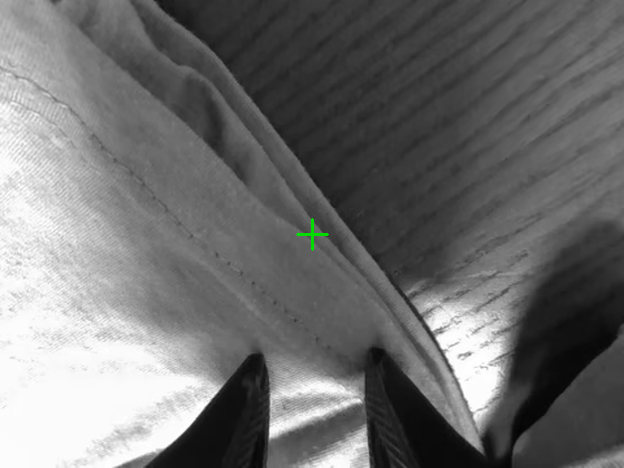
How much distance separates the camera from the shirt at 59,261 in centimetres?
9.0
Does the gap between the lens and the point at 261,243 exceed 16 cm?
no
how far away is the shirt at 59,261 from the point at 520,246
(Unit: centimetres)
9.7
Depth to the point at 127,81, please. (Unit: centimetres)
7.9
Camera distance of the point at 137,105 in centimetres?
8.0
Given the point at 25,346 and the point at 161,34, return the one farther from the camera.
point at 25,346
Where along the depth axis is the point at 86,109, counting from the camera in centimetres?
8.1
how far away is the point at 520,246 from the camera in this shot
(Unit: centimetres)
8.6
